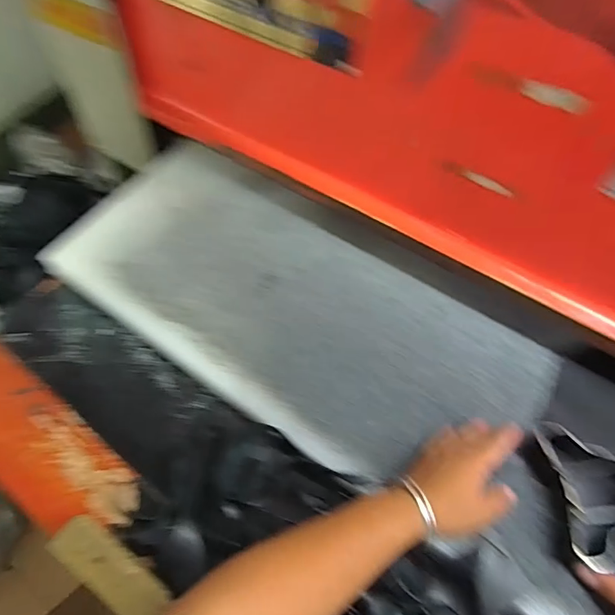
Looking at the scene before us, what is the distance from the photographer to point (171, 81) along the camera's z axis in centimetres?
68.0

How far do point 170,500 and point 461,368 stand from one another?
376 millimetres

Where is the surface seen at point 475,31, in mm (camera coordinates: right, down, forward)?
(135, -222, 422)

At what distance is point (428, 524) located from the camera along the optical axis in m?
0.381

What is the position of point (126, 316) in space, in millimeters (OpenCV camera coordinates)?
(-249, 16, 593)

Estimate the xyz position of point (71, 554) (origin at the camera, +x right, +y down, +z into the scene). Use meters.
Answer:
(-0.230, 0.240, 0.384)

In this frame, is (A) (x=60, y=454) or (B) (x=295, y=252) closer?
(A) (x=60, y=454)

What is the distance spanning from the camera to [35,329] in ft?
1.838

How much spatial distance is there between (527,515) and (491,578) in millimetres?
76

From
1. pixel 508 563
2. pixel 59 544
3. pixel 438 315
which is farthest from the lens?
pixel 438 315

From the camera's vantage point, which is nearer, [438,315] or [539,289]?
[539,289]

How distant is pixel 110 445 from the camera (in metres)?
0.493

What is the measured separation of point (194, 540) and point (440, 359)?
355 millimetres

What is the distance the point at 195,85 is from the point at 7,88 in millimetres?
644

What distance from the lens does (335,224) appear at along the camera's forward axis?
2.168ft

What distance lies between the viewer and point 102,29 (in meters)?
0.641

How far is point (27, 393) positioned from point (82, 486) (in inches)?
5.87

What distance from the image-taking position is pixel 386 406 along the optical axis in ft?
1.695

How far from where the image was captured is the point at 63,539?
15.47 inches

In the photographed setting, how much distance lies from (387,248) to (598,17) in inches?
12.41

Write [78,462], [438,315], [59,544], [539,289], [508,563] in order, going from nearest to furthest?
[59,544], [508,563], [78,462], [539,289], [438,315]

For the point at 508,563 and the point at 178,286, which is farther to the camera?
the point at 178,286

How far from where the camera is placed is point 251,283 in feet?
2.003
